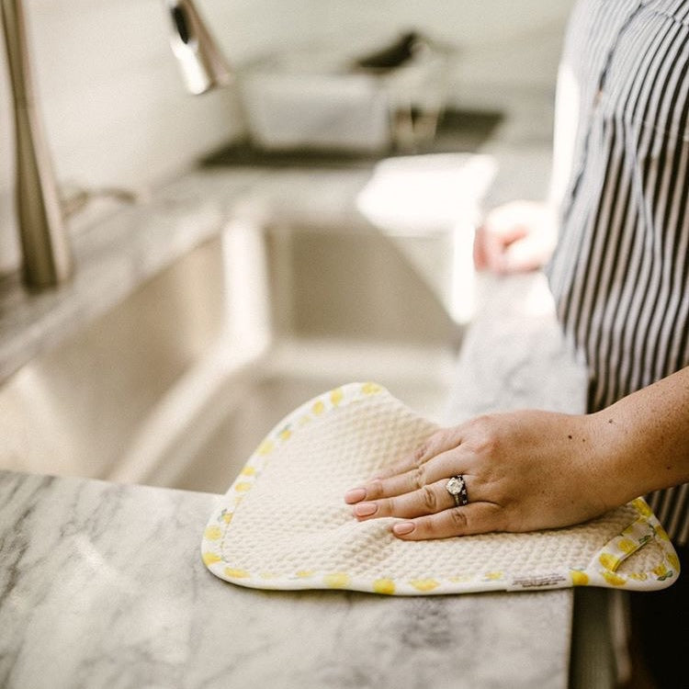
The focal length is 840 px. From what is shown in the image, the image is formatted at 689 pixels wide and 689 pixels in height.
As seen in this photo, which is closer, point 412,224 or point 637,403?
point 637,403

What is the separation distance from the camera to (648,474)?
1.97 ft

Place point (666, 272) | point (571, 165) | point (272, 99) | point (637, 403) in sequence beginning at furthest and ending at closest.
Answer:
point (272, 99) > point (571, 165) > point (666, 272) > point (637, 403)

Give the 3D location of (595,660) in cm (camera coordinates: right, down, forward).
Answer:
(17, 21, 55)

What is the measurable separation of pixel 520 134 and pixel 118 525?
51.2 inches

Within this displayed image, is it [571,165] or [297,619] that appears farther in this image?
[571,165]

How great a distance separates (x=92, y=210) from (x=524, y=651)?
3.34ft

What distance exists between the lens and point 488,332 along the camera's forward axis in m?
0.96

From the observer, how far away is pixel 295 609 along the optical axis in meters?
0.53

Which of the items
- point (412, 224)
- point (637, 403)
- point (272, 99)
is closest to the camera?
point (637, 403)

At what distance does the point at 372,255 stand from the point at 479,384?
521 millimetres

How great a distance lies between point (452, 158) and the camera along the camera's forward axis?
5.04ft

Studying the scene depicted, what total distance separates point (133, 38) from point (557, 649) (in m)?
1.19

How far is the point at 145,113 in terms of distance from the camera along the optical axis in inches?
55.6

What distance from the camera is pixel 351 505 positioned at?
625 millimetres

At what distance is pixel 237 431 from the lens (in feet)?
4.02

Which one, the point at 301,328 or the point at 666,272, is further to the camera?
the point at 301,328

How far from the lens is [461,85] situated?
2.02m

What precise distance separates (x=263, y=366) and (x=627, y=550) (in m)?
0.85

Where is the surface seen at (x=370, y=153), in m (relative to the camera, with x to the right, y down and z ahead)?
(0.05, -0.36, 1.58)

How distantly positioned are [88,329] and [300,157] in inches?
27.0

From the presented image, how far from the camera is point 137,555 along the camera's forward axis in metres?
0.58

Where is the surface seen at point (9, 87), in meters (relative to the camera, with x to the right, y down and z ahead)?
(-0.39, -0.30, 0.98)
